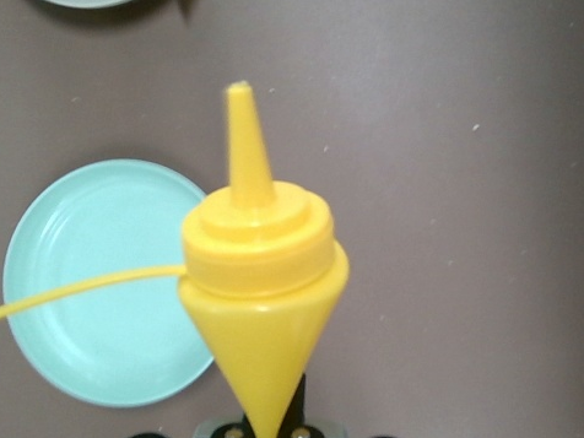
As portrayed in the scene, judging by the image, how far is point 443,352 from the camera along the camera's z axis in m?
0.383

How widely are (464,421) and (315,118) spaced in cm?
28.0

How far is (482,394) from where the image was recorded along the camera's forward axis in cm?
37.8

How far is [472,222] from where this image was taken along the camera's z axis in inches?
15.18

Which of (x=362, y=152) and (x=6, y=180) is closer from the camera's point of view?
(x=362, y=152)

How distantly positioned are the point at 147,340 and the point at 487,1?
0.406m

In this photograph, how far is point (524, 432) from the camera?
1.222 feet

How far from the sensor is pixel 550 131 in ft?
1.253

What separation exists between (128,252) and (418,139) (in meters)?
0.265

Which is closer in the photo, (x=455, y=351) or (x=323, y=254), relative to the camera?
(x=323, y=254)

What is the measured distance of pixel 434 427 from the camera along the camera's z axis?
0.381m

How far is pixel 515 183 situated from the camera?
38.3cm

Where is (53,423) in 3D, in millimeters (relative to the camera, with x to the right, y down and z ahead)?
(-209, 180, 419)

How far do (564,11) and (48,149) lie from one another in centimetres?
45.9

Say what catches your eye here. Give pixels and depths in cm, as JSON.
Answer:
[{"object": "yellow sauce bottle", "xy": [263, 287], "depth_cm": 10.9}]

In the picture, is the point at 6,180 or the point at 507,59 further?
the point at 6,180

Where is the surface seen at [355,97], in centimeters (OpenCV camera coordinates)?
(5.4, -10.3, 40.2)

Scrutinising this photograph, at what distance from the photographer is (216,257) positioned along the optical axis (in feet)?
0.357
